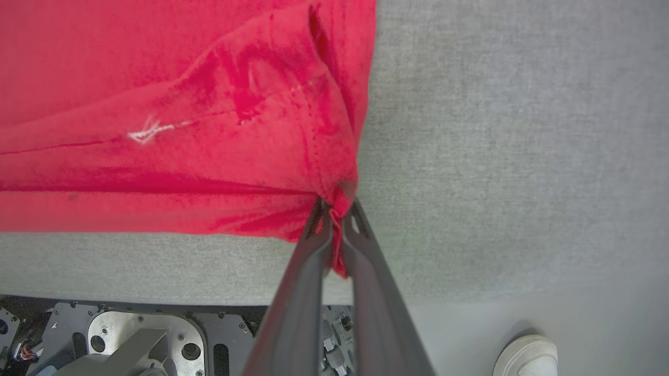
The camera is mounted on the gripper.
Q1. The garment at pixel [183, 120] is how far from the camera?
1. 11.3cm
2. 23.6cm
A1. 1. 11.3cm

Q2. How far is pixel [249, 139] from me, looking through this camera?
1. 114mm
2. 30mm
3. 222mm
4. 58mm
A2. 1. 114mm

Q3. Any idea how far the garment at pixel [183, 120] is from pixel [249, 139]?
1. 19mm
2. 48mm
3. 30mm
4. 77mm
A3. 3. 30mm

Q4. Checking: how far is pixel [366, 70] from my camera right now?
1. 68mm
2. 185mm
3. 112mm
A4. 3. 112mm

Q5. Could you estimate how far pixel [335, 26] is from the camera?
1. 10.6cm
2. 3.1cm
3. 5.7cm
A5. 1. 10.6cm

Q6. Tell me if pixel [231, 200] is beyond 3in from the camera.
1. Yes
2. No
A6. 1. Yes

